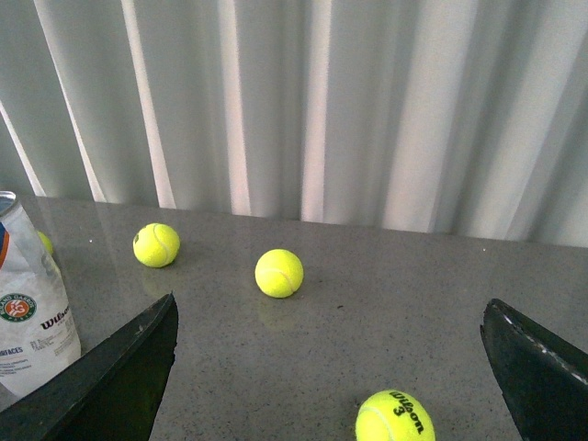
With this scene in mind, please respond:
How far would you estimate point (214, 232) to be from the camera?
0.67 m

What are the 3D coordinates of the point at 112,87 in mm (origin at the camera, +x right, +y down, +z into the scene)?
(-324, -245, 647)

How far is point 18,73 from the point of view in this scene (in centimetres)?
63.3

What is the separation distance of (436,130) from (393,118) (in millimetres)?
72

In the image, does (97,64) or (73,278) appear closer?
(73,278)

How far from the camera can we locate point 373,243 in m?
0.65

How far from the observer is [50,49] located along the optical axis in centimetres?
58.7

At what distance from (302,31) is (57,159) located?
0.55 m

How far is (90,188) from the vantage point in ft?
2.49

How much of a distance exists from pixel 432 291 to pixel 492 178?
0.816 ft

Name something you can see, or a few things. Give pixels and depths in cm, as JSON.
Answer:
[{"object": "ball", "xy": [395, 419], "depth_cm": 29.5}, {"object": "tennis can", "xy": [27, 312], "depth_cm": 31.0}]

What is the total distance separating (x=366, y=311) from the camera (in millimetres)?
499

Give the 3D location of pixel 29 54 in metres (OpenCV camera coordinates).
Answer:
(-0.453, -0.292, 0.621)

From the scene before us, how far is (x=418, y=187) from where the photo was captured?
65.4 centimetres

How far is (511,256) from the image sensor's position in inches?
24.75

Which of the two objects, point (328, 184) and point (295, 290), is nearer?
point (295, 290)

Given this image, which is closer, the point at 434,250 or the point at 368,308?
the point at 368,308

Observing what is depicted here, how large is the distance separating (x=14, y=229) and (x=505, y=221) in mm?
717
